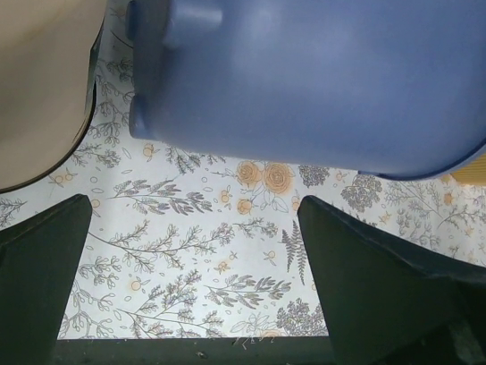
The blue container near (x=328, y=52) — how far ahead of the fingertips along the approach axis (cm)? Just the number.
10.4
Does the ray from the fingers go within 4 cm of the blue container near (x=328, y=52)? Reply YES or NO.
NO.
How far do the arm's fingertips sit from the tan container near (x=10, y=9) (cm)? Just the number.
9.4
